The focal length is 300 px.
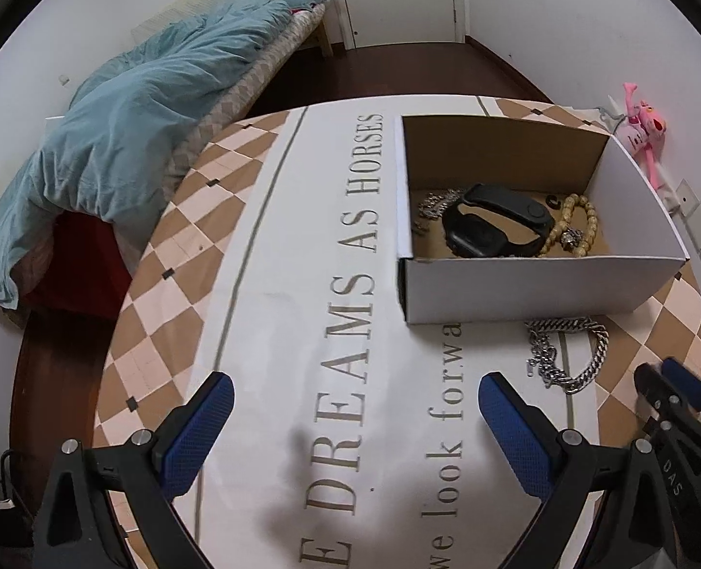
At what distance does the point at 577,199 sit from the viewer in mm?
191

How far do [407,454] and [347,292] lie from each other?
0.108 meters

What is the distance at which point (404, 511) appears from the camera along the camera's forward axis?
4.83 inches

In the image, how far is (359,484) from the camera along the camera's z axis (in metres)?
0.135

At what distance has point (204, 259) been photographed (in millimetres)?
237

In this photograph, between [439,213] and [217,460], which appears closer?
[217,460]

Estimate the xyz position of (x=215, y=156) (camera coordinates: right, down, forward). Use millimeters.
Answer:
(-173, -164, 329)

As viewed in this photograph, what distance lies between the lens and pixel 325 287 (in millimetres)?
202

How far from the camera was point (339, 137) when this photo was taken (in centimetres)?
29.3

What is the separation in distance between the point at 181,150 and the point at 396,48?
2087 millimetres

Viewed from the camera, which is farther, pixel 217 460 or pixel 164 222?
pixel 164 222

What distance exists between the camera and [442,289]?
5.29 inches

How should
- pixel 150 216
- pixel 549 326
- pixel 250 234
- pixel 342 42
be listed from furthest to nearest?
pixel 342 42
pixel 150 216
pixel 250 234
pixel 549 326

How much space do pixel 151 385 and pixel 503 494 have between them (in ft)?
0.820

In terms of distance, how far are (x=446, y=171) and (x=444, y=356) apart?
0.139 metres

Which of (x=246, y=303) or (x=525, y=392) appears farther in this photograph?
(x=246, y=303)

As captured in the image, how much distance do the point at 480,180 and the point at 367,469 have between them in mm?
220

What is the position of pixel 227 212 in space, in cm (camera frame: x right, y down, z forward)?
(-11.7, -6.9, 26.2)

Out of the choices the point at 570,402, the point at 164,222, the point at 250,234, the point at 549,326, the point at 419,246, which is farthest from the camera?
the point at 164,222

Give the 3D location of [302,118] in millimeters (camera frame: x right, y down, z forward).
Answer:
(-62, -212, 334)

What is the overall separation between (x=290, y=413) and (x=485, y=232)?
6.39 inches

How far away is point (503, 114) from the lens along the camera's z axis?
0.922 feet

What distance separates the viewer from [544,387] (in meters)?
0.141
